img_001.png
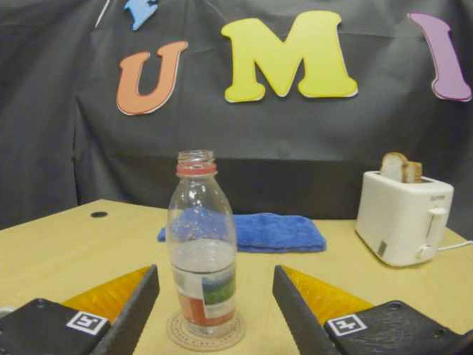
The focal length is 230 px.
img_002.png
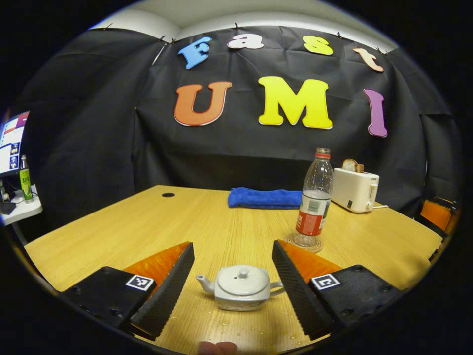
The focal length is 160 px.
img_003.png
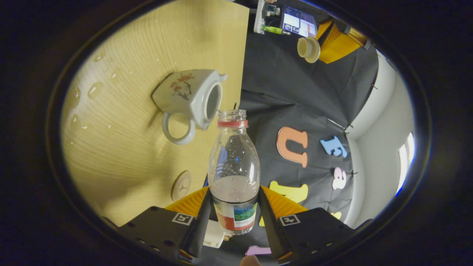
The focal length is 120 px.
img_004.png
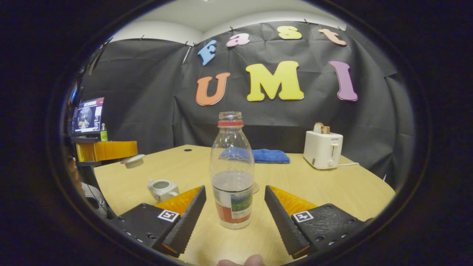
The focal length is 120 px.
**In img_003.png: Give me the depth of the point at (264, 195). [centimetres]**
11.2

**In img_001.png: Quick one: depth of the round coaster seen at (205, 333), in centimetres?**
18.3

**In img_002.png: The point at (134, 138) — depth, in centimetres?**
68.1

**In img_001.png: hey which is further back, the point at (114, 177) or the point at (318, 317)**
point at (114, 177)

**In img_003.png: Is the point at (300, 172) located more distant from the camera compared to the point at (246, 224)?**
yes

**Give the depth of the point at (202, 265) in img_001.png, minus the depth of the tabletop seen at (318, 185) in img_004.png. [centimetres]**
-13.3

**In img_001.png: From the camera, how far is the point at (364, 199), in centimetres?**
47.1

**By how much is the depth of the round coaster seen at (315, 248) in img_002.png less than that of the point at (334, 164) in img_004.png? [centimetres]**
12.2

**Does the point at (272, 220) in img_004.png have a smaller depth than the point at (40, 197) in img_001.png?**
yes

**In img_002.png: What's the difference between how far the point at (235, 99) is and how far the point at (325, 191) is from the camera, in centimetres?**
40.9

